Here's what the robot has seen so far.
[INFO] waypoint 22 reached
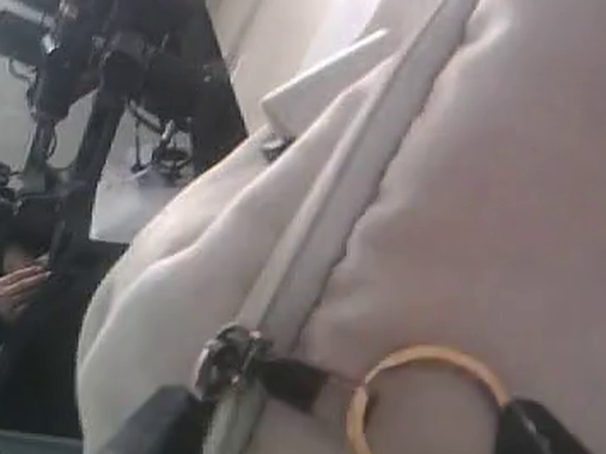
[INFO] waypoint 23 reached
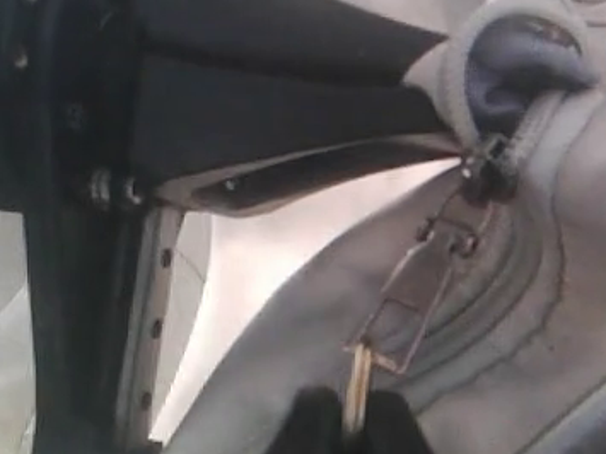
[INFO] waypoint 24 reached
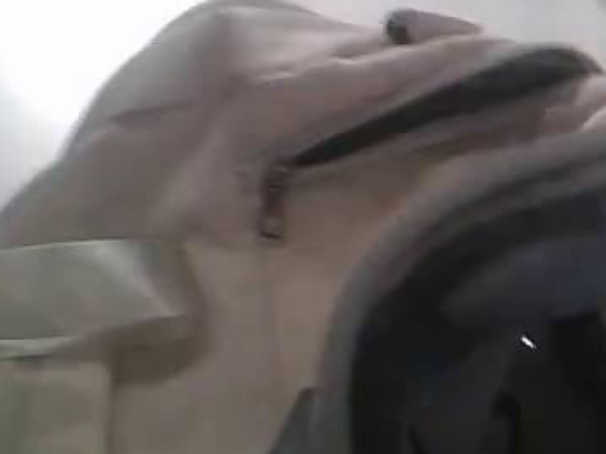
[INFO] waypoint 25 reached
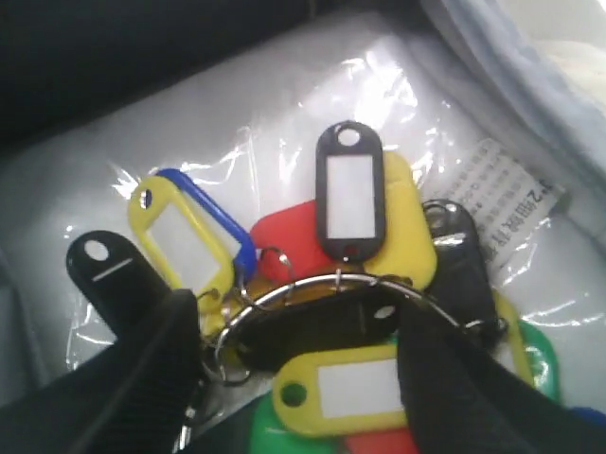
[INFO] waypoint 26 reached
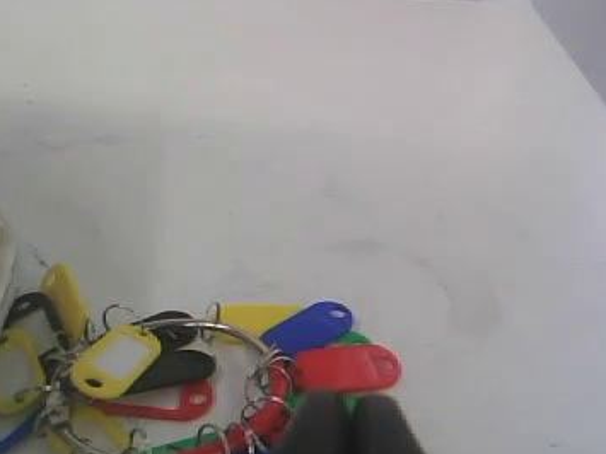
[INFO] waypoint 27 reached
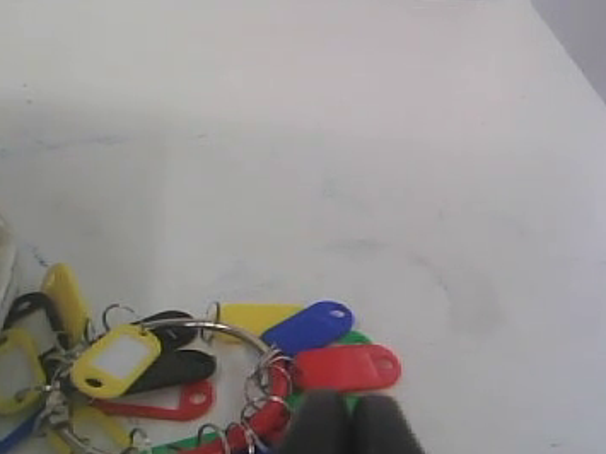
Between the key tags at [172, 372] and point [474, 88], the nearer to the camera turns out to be the key tags at [172, 372].
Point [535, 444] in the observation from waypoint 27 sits one foot from the camera.
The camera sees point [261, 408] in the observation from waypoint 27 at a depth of one foot.
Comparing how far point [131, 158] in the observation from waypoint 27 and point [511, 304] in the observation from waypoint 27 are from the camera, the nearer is point [511, 304] in the observation from waypoint 27.
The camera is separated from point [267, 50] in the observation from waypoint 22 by four feet.
